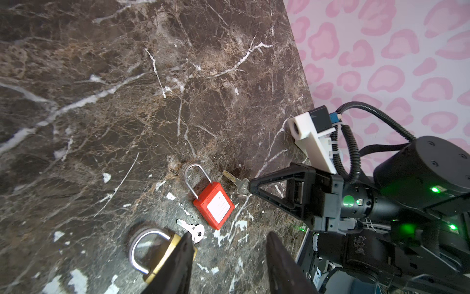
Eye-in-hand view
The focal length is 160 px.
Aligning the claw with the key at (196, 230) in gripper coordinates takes 0.040 metres left and 0.100 metres down.
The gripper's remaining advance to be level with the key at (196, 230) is 0.086 metres.
